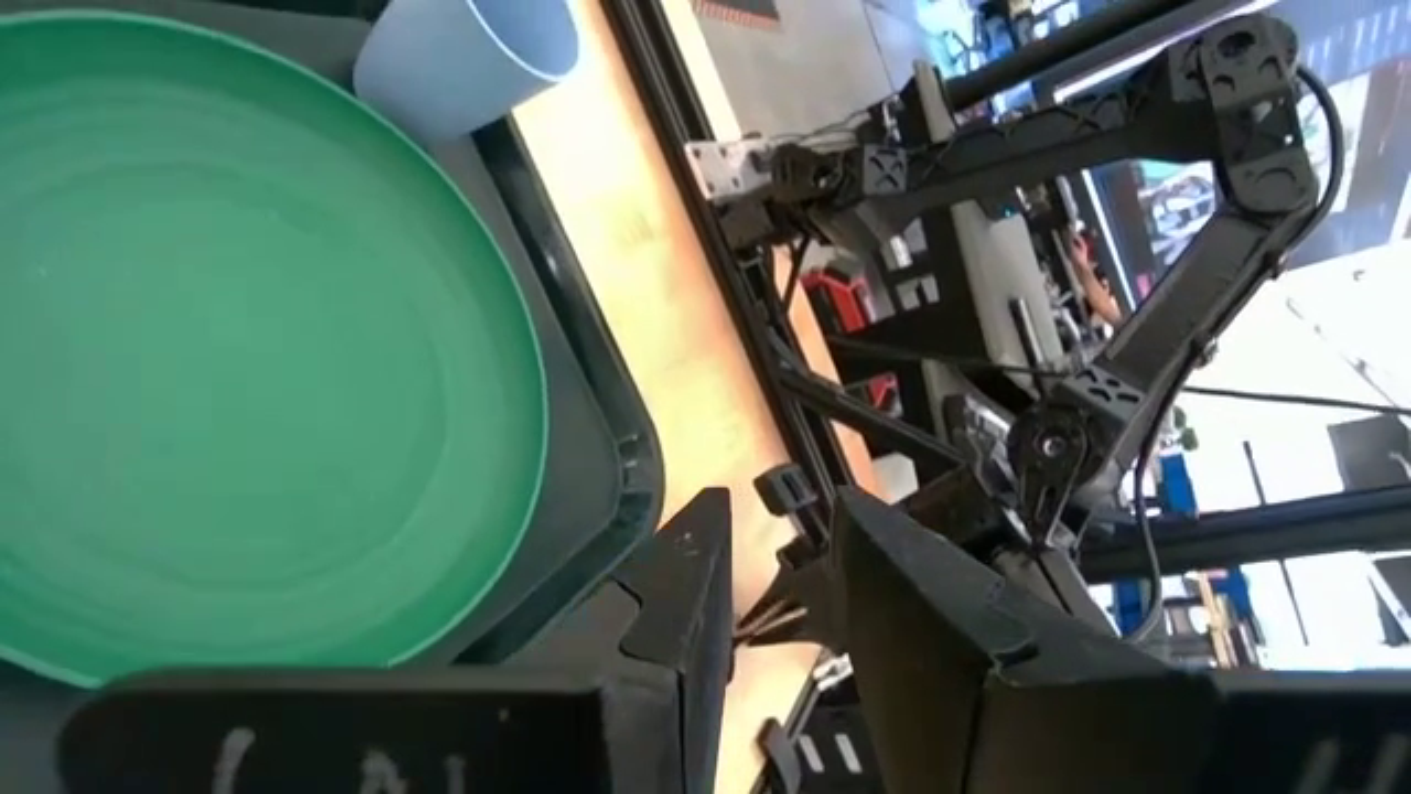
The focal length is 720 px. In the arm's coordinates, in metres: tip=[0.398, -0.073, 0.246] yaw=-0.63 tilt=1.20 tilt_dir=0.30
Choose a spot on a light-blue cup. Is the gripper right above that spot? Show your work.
Light-blue cup: at (464, 56)
Spot straight below the gripper: (125, 659)
Error right in the picture ~ 0.016 m
Error up in the picture ~ 0.256 m
Picture right, in the arm's axes = (cos(yaw), sin(yaw)) = (cos(-0.63), sin(-0.63)) = (0.808, -0.589)
Picture up, in the arm's axes = (-sin(yaw), cos(yaw)) = (0.589, 0.808)
Move = error right * picture right + error up * picture up = 0.016 * (0.808, -0.589) + 0.256 * (0.589, 0.808) = (0.164, 0.197) m
Target = tip + move = (0.398, -0.073) + (0.164, 0.197) = (0.562, 0.124) m
Length of the move = sqrt(0.164**2 + 0.197**2) = 0.256 m
Lined up (within 0.02 m)? 0.256 >= 0.02, so no
